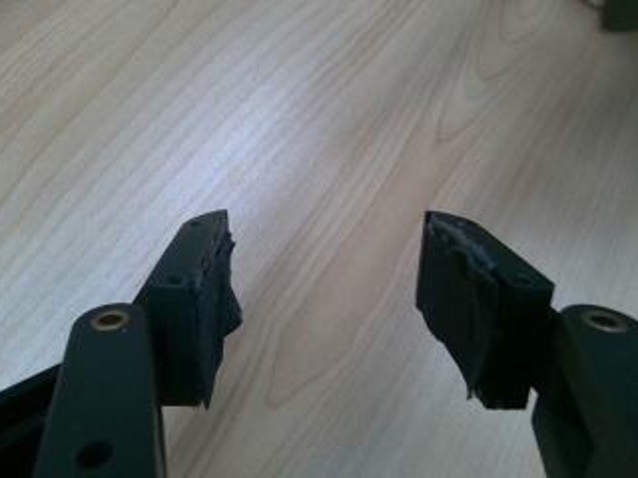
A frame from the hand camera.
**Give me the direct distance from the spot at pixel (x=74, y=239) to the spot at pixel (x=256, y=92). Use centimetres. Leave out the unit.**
9.0

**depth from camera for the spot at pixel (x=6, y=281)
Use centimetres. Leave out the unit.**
12.9

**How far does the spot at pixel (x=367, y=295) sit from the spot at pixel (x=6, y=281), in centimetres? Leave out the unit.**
12.1

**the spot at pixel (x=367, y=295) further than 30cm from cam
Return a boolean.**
False

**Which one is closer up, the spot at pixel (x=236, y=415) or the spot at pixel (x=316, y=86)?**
spot at pixel (x=236, y=415)

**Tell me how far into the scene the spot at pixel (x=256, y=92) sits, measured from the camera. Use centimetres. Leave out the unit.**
17.6

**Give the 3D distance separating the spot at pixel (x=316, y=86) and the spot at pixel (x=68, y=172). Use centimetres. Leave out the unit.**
10.4

